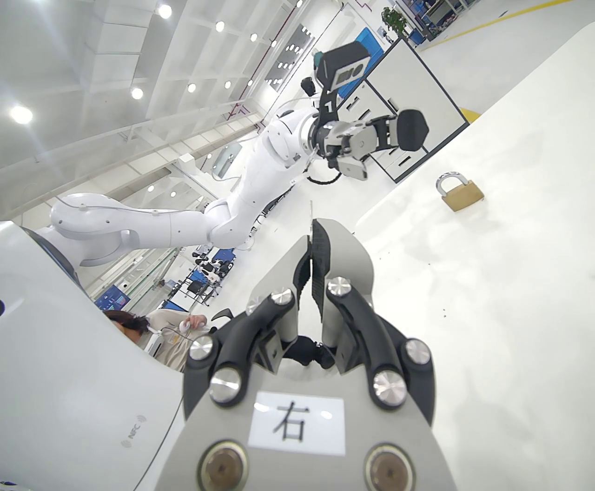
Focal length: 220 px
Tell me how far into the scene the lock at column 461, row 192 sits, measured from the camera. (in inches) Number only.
12.0
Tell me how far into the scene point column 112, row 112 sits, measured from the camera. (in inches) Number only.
137.4
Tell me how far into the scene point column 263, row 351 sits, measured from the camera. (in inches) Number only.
2.9
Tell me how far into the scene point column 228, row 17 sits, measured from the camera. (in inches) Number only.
158.1
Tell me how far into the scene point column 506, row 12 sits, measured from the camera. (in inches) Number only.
100.1
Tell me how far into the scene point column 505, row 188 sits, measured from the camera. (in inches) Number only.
10.9
